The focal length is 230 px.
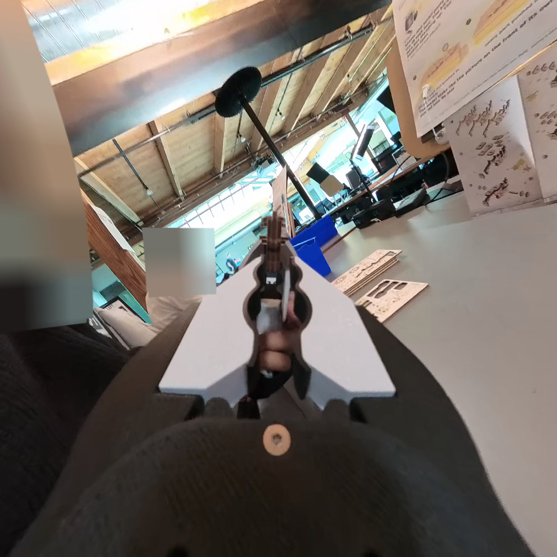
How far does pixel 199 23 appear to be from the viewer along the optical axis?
207.5 centimetres

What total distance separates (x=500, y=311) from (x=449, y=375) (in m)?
0.077

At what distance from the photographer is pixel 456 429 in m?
0.056

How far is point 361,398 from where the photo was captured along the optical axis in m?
0.062

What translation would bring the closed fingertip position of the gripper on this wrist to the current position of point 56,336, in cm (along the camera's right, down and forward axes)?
(-23.0, 7.4, 9.0)

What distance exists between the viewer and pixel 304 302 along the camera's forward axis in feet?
0.327

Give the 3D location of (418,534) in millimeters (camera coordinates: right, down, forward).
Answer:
(23, 42, 38)

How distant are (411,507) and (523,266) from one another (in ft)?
0.943

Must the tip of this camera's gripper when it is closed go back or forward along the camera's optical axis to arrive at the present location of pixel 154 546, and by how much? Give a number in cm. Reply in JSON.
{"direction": "back", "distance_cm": 11.5}

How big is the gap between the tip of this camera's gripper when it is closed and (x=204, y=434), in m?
0.114

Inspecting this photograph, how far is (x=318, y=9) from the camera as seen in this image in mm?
2509

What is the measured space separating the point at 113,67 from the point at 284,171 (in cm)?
192.0

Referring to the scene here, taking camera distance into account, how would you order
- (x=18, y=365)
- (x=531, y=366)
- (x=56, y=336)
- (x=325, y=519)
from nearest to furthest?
(x=325, y=519)
(x=531, y=366)
(x=18, y=365)
(x=56, y=336)

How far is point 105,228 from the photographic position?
1720mm

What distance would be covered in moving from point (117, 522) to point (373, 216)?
926 millimetres

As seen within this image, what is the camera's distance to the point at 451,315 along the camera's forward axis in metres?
0.230

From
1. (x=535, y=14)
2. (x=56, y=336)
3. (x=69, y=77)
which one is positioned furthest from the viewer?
(x=69, y=77)

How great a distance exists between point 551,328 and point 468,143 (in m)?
0.316

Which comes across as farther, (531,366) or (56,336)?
(56,336)

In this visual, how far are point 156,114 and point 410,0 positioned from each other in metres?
2.457

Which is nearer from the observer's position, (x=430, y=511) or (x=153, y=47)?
(x=430, y=511)

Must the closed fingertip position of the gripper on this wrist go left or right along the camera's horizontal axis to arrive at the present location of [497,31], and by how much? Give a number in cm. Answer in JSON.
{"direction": "right", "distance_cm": 28.7}

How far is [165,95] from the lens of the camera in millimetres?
2138

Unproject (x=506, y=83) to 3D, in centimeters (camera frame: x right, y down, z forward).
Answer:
(29.0, -24.8, 29.8)

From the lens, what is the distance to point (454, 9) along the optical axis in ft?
1.137

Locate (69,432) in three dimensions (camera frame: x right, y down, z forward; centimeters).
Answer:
(-16.5, 12.1, 18.4)

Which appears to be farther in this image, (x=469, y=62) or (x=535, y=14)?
(x=469, y=62)
